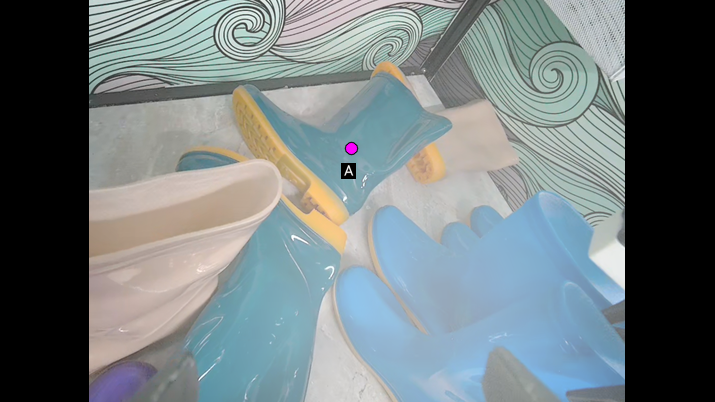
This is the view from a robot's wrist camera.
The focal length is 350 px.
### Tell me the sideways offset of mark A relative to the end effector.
Right: 0.6 inches

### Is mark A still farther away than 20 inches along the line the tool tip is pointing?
No

